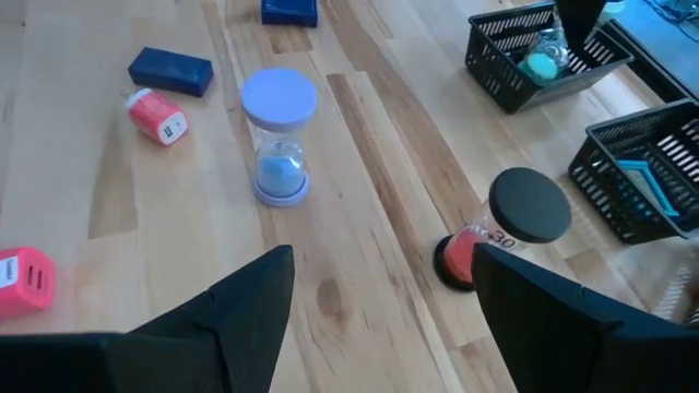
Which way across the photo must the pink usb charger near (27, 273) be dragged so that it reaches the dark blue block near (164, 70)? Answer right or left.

right

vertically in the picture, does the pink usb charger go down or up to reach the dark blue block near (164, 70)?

up

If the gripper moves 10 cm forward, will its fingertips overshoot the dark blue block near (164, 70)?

nope

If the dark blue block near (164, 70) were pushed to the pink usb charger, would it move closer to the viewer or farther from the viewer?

closer

